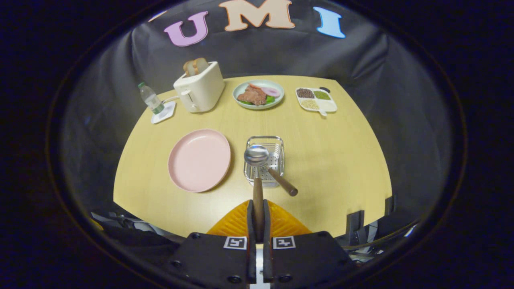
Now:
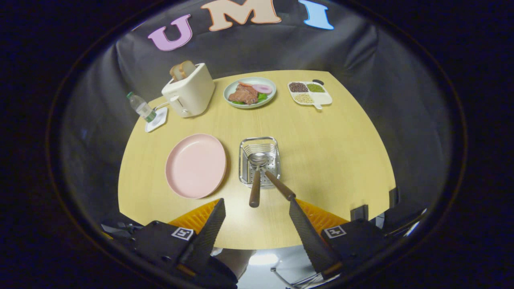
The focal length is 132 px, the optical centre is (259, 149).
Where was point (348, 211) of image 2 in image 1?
[345, 215]
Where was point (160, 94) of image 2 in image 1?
[171, 88]
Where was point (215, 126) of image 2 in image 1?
[222, 123]
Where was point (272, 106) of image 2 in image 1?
[279, 109]
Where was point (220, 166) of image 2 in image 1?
[224, 162]
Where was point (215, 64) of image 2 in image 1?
[227, 64]
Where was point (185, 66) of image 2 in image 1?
[198, 63]
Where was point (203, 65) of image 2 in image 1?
[216, 63]
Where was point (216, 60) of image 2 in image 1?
[228, 60]
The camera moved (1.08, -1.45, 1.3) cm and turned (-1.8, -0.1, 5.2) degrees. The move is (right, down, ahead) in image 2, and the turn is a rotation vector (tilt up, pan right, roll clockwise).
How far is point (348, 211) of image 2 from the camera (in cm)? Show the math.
Same point in image 1: (345, 215)
Lens distortion: too large to triangulate
Depth ≈ 24.3 cm
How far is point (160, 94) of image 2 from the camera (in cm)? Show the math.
Same point in image 1: (171, 88)
Lens distortion: too large to triangulate
Depth ≈ 65.6 cm
